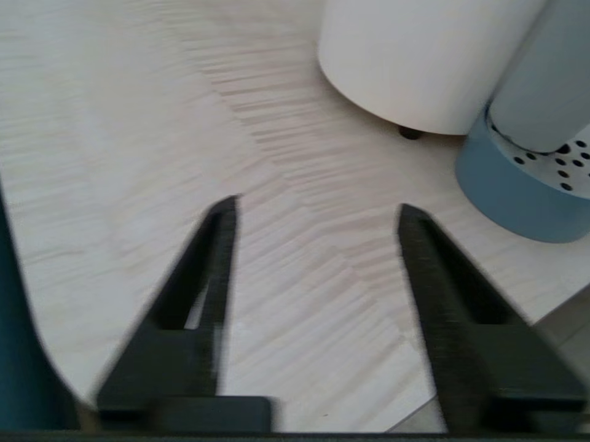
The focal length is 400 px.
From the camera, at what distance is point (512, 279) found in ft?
0.919

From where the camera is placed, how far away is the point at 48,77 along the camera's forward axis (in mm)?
352

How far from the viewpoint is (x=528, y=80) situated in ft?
0.881

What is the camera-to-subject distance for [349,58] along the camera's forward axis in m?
0.337

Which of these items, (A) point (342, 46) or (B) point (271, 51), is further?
(B) point (271, 51)

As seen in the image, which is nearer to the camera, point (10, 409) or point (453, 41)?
point (453, 41)

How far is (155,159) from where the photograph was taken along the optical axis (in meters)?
0.306

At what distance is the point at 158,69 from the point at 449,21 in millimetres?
259

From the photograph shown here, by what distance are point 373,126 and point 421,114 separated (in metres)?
0.046

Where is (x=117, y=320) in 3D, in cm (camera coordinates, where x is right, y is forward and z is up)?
(-10.3, 22.5, -5.8)

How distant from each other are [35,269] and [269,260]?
14.4 cm

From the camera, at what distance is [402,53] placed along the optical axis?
30.6 centimetres

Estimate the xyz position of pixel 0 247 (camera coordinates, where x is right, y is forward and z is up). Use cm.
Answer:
(-43.1, 55.8, -3.9)

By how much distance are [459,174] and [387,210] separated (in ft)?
0.256

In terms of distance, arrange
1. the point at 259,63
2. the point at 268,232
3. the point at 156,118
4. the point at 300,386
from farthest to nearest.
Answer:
1. the point at 259,63
2. the point at 156,118
3. the point at 268,232
4. the point at 300,386

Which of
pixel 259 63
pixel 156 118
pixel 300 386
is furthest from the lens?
pixel 259 63

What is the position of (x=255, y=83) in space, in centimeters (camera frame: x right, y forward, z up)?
(-3.9, 38.4, 13.2)

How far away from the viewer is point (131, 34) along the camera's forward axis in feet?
1.360

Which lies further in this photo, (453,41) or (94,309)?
(453,41)

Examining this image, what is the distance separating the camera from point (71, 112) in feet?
1.075

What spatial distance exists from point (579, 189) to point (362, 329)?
178 mm

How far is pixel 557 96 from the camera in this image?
259 millimetres

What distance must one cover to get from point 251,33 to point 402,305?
34.6 centimetres
